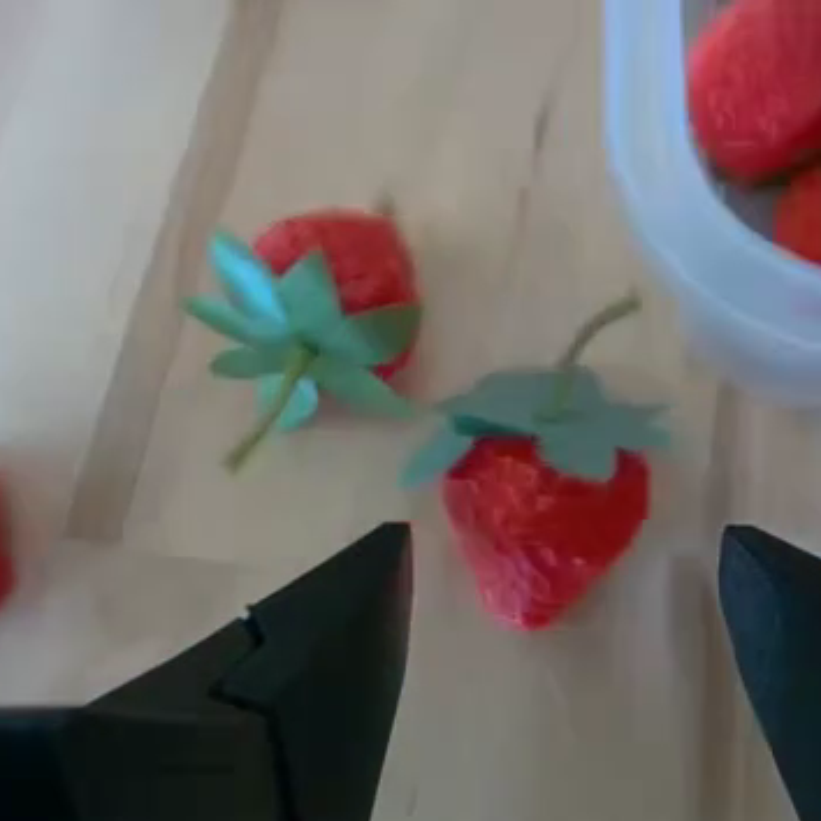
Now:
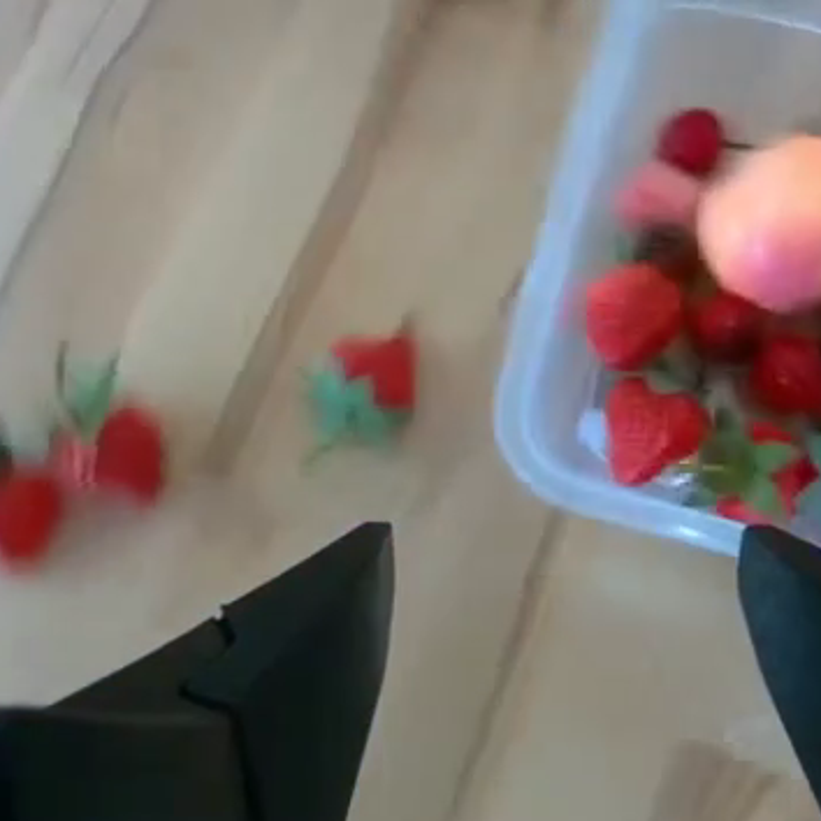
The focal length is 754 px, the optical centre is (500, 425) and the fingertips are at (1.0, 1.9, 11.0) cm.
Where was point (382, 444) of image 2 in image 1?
[369, 400]
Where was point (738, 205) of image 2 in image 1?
out of view
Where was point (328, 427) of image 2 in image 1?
[266, 385]
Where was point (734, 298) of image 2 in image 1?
out of view
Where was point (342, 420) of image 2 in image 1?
[289, 364]
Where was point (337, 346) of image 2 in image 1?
[263, 236]
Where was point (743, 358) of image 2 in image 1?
out of view
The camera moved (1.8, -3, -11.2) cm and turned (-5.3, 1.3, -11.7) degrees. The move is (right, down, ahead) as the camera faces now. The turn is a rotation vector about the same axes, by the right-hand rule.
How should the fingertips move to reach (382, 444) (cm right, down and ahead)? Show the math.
Same point in image 1: (369, 400)
Lens distortion: small
Corrected for the turn = (369, 400) rotated by (5.3, -1.3, 11.7) degrees = (365, 302)
Shift in y = 302 - 444 = -142 px
Pixels from centre = 302 - 425 = -123 px
Depth = (focal length * move down - pixels from centre * move ahead) / shift = (754 * (-3) - (-123) * (-11.2)) / (-142) = (-2262 - 1377.6) / (-142) = -3639.6 / (-142) = 25.6 cm
Right of the camera = (x - centre x) * depth / focal length = (382 - 500) * 25.6 / 754 = -4.0 cm
Down from the camera = (y - centre y) * depth / focal length = (444 - 425) * 25.6 / 754 = 0.6 cm
Offset = (right, down, depth) - fingertips = (-4.0, 0.6, 25.6) - (1.0, 1.9, 11.0) = (-5.0, -1.3, 14.6) cm
Between the fingers? no
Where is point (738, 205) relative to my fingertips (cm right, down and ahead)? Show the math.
Same point in image 1: out of view, so can't triangulate
Depth by eye ≈ 22.4 cm
Right of the camera = (x - centre x) * depth / focal length = (738 - 500) * 22.4 / 754 = 7.1 cm
Down from the camera = (y - centre y) * depth / focal length = (205 - 425) * 22.4 / 754 = -6.5 cm
Offset = (right, down, depth) - fingertips = (7.1, -6.5, 22.4) - (1.0, 1.9, 11.0) = (6.1, -8.4, 11.4) cm
Between the fingers? no
